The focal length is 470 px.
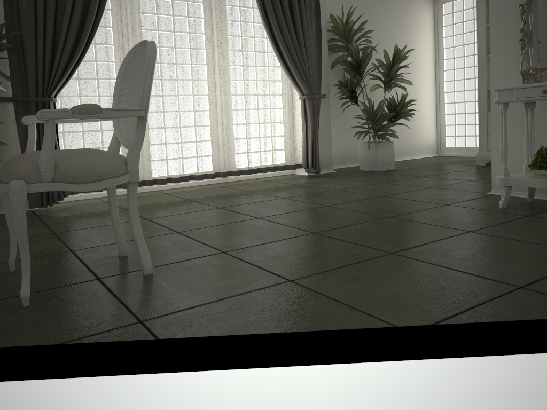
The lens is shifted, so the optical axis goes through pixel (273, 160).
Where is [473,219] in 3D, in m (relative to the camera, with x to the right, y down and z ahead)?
(1.21, 0.36, 2.85)

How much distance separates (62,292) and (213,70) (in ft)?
11.3

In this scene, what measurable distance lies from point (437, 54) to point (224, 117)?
410 centimetres

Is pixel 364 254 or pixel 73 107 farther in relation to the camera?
pixel 364 254

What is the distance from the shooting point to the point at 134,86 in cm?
225

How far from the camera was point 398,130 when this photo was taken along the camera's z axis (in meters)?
7.04

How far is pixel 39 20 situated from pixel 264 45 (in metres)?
2.34

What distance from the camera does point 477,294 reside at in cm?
166

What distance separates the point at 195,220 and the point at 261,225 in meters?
0.53

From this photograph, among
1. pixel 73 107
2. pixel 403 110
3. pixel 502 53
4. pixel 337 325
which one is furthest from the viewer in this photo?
pixel 403 110

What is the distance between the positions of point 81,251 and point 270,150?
120 inches

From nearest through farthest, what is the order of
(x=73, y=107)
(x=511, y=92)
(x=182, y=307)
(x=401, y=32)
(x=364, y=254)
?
(x=182, y=307) < (x=73, y=107) < (x=364, y=254) < (x=511, y=92) < (x=401, y=32)

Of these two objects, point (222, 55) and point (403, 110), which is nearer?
point (222, 55)

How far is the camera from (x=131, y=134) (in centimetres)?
223

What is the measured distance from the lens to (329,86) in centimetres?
589

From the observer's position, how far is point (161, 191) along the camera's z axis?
15.9ft

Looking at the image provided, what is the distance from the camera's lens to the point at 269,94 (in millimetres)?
5346

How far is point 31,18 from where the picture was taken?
383cm

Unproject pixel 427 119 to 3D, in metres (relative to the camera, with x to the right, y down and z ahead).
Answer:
(2.40, -0.64, 7.39)

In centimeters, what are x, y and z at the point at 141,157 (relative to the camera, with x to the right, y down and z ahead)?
(-136, -3, 486)

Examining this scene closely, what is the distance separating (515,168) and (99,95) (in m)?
3.60

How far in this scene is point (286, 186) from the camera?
483cm
